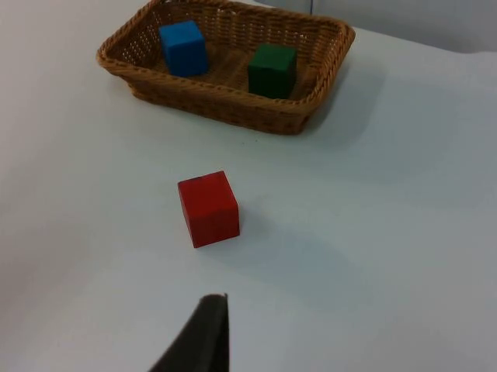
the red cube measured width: 5.1 cm
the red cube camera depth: 44.0 cm
